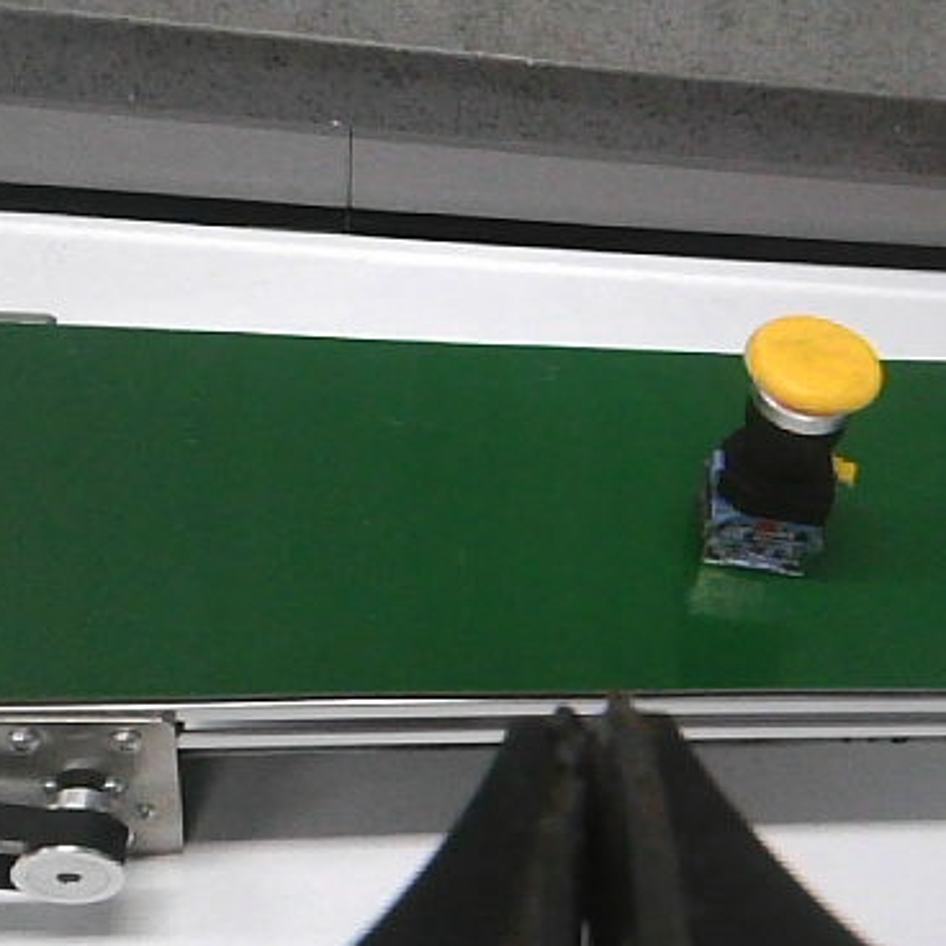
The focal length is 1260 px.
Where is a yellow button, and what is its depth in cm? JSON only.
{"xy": [813, 366], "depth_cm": 34.1}
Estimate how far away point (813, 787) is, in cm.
41.8
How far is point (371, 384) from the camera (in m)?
0.418
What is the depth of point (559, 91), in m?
0.545
